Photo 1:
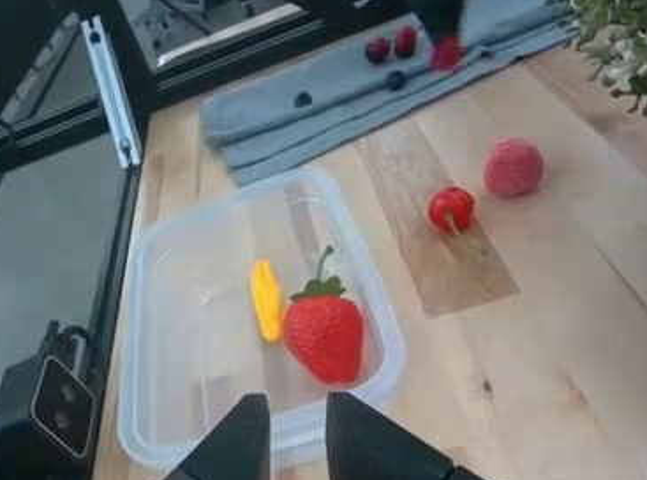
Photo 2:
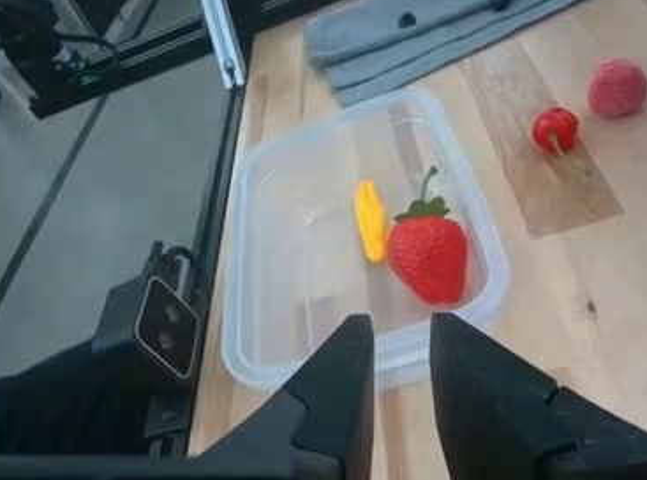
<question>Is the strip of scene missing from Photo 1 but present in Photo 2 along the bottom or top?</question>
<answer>bottom</answer>
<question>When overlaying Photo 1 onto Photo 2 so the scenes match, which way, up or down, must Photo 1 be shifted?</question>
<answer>up</answer>
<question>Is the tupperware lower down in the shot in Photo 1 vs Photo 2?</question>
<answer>yes</answer>
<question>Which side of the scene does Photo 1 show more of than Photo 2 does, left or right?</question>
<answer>right</answer>
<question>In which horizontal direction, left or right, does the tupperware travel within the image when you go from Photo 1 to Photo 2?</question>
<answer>right</answer>
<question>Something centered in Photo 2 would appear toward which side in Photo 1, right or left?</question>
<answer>left</answer>
